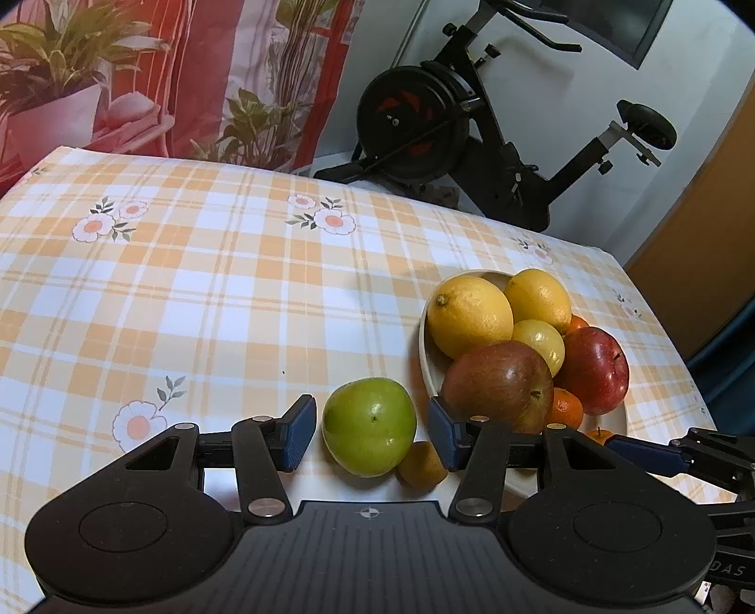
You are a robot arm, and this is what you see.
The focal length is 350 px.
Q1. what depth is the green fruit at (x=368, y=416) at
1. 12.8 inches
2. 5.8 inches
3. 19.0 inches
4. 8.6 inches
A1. 2.

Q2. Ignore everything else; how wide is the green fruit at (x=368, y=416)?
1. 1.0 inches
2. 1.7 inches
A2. 2.

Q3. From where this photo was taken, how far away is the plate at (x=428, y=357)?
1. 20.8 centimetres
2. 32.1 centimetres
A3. 1.

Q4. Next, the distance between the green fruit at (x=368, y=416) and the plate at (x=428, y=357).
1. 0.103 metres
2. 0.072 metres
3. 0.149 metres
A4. 2.

